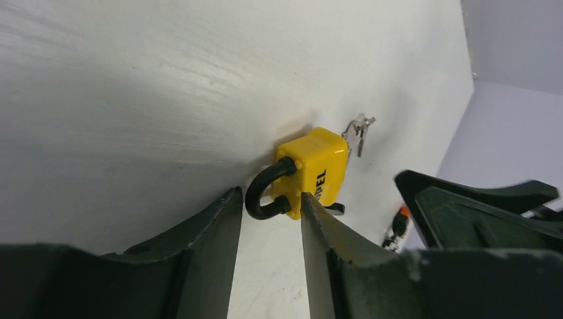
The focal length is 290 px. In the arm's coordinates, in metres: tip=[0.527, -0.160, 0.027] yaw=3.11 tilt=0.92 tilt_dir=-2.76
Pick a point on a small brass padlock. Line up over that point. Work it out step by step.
Small brass padlock: pixel (307, 171)
Where the gripper would land: (265, 193)
Error right in the image ≈ 0.018 m
Error up in the image ≈ 0.011 m
Image right, in the arm's axes = (cos(yaw), sin(yaw)) = (cos(3.11), sin(3.11)) = (-1.000, 0.032)
Image up, in the arm's axes = (-sin(yaw), cos(yaw)) = (-0.032, -1.000)
Move = error right * image right + error up * image up = 0.018 * (-1.000, 0.032) + 0.011 * (-0.032, -1.000) = (-0.018, -0.010) m
Goal = tip + move = (0.527, -0.160) + (-0.018, -0.010) = (0.509, -0.170) m
Distance to move = sqrt((-0.018)^2 + (-0.010)^2) = 0.021 m
Lined up before the move (within 0.02 m)? 0.021 >= 0.02, so no
